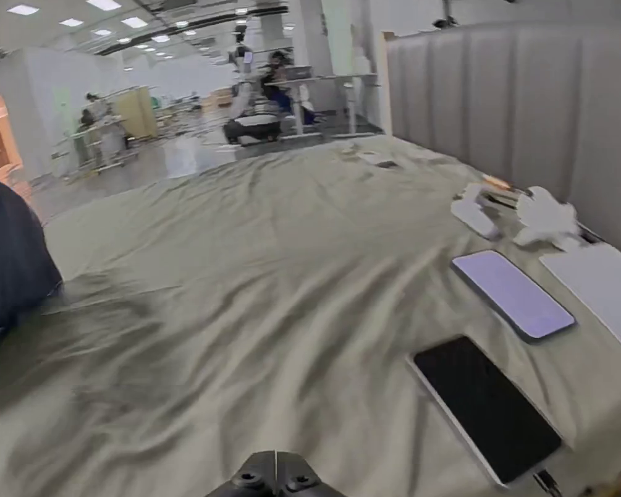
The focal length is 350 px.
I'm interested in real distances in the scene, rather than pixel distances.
Quick check: how far is pixel (168, 222) from pixel (519, 318)? Reply in plain English.

Pixel (168, 222) and pixel (519, 318) sit about 66.0 centimeters from each other.

Quick check: how far is pixel (45, 453) from pixel (395, 81)? Reply in plain English.

Pixel (45, 453) and pixel (395, 81) sit about 124.7 centimeters from each other.

Quick check: how far is pixel (181, 106) from pixel (468, 99)? Reply in plain English.

Pixel (181, 106) and pixel (468, 99) sit about 701.7 centimeters from each other.

Depth comparison between pixel (168, 222) and pixel (181, 106): which is farther? Reply in plain English.

Seen from the camera, of pixel (168, 222) and pixel (181, 106) the further one is pixel (181, 106).

Figure out whether pixel (519, 318) or pixel (468, 99) is nearer the camera. Reply in plain English.

Pixel (468, 99) and pixel (519, 318) differ in depth, and the closer of them is pixel (519, 318).

Estimate the distance between the camera and pixel (45, 453). Reply in plain English.

Relative to the camera, pixel (45, 453) sits at a depth of 22.5 centimeters.

what depth is pixel (395, 81) at
Reply in plain English.

From the lens, pixel (395, 81) is about 107.3 centimeters away.

Compute the depth of pixel (94, 189) in camera coordinates. Reply in plain English.

The range from the camera to pixel (94, 189) is 404.4 centimeters.

